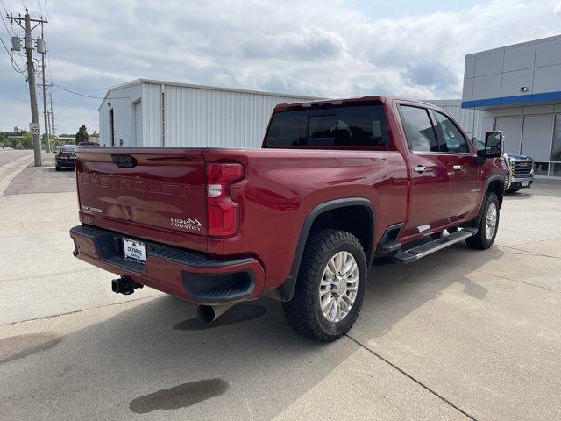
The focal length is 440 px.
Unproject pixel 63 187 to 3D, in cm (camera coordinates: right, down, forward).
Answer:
(-724, -77, 1481)

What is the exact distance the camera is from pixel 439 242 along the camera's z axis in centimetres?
485

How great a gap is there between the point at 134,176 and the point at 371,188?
183 centimetres

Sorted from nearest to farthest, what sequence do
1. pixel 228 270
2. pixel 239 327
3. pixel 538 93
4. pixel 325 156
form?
pixel 228 270 → pixel 325 156 → pixel 239 327 → pixel 538 93

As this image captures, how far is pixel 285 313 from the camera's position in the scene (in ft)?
11.0

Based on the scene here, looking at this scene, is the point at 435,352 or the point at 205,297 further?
the point at 435,352

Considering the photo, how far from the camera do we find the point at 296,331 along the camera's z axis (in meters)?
3.35

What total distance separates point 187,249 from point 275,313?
1.57 meters

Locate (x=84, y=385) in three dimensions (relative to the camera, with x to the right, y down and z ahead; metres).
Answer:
(-1.27, 1.13, 2.88)

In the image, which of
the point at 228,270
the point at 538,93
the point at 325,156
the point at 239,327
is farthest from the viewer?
the point at 538,93

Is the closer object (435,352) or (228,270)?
(228,270)

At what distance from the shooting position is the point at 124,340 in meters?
3.52

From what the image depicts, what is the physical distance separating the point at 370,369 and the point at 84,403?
1.84 m

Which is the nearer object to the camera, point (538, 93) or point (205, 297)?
point (205, 297)

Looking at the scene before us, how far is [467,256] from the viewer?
20.0 ft

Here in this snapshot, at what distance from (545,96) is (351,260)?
1895cm

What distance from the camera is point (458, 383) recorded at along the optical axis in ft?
9.48

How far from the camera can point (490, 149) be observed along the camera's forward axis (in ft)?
18.4

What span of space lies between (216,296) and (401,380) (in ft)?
4.46

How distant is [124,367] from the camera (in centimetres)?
312

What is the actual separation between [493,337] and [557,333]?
574 mm

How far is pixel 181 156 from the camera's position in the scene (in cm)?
267

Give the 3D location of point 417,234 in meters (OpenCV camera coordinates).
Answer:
(1.40, 0.25, 4.54)
